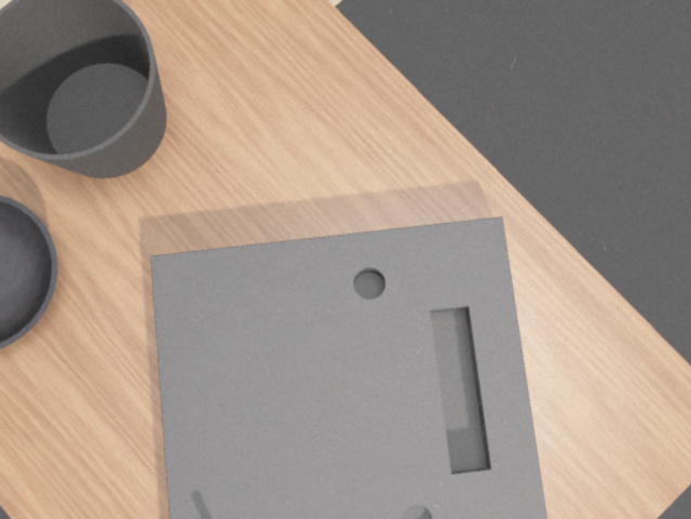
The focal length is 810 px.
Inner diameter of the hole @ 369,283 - 16 mm
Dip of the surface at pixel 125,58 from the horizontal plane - 81°
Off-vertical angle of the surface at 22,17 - 8°
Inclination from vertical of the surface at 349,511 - 90°
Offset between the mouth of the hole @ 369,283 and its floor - 16 mm
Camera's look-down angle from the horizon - 80°
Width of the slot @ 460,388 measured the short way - 20 mm
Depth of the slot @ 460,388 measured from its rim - 15 mm
